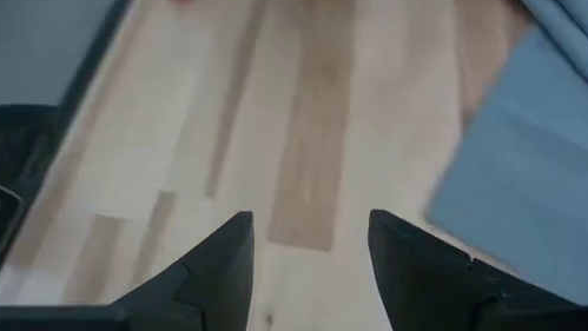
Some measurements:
the surface at x=98, y=119 depth from viewpoint (m) = 0.32
camera range to the surface at x=213, y=312 (m) = 0.06
farther item, the surface at x=15, y=243 vs the surface at x=414, y=15 = surface at x=414, y=15
the surface at x=374, y=34 depth (from camera) (m) = 0.35
depth at the surface at x=308, y=100 (m) = 0.32
the surface at x=483, y=17 range from camera (m) = 0.36
